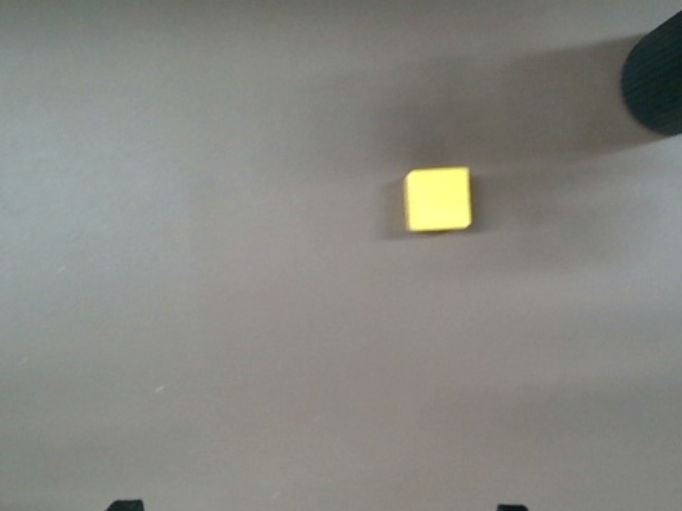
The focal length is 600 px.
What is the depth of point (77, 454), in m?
0.58
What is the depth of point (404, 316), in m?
0.56
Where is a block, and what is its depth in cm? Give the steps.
Position in the image: (436, 200)
Endpoints: (403, 201), (471, 198)
Apparent size = sqrt((471 - 403)**2 + (201 - 198)**2) = 68 px
True size ~ 5.7 cm
Depth = focal length * true size / apparent size = 600 * 5.7 / 68 = 50.3 cm
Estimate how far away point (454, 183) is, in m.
0.50
